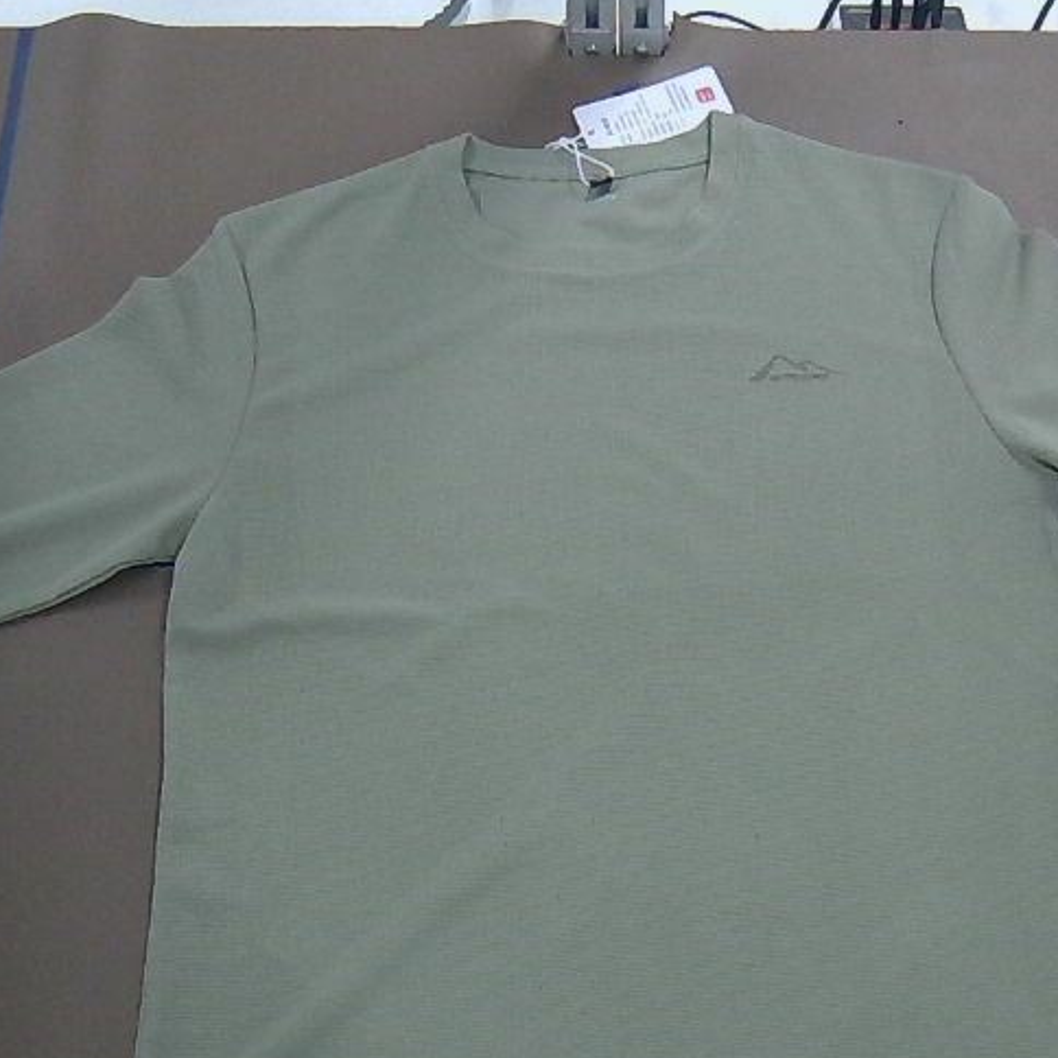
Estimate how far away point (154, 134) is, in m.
1.008
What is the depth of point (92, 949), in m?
0.818
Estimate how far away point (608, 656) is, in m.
0.871
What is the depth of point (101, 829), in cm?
83.6
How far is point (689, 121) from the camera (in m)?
1.013
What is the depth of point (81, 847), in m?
0.832
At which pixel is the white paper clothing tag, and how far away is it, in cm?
(685, 99), 101.9 cm
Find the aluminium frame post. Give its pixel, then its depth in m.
(613, 7), 0.990 m
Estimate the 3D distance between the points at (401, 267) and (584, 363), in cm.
13.8
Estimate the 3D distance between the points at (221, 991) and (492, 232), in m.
0.504
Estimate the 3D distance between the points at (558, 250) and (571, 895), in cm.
42.1
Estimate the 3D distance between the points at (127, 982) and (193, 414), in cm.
34.8
